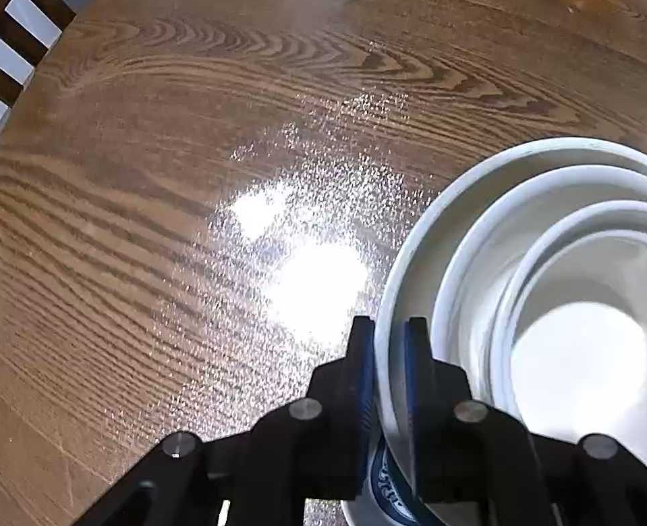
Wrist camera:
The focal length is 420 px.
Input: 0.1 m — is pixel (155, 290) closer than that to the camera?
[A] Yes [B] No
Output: B
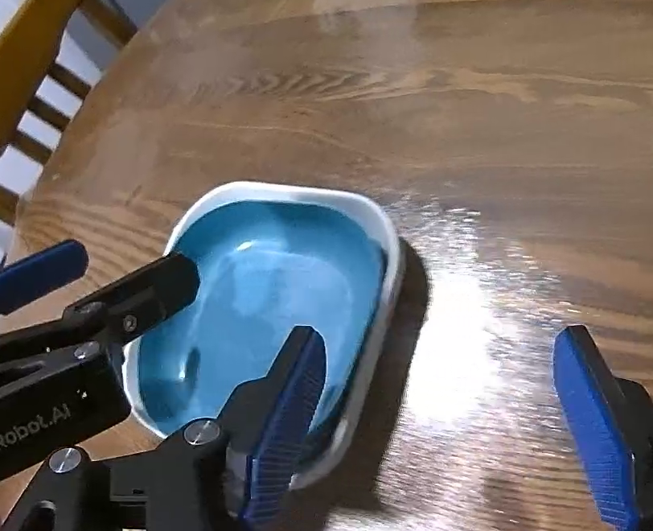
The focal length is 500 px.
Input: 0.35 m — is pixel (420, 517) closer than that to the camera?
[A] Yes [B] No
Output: A
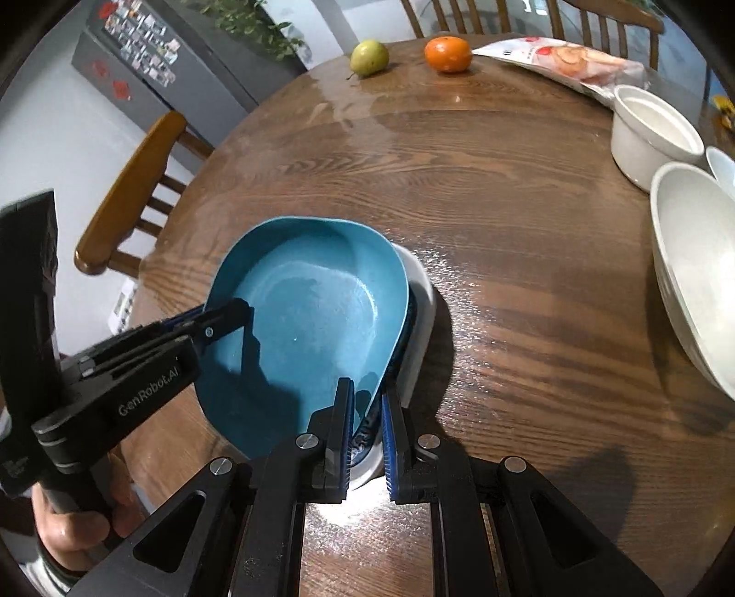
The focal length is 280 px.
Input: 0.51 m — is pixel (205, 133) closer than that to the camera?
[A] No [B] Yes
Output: A
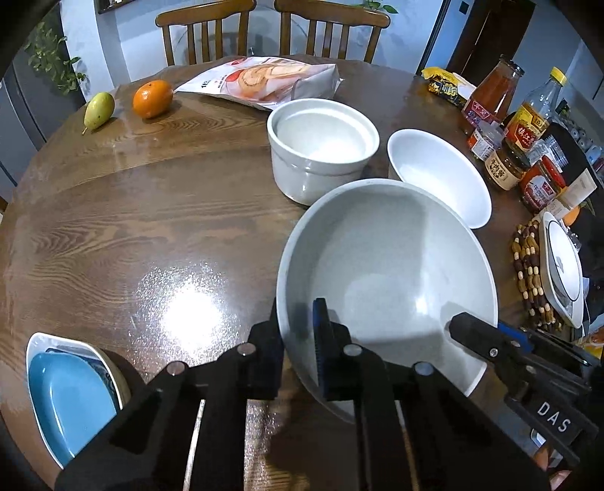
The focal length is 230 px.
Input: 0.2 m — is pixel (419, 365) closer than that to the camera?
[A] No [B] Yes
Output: B
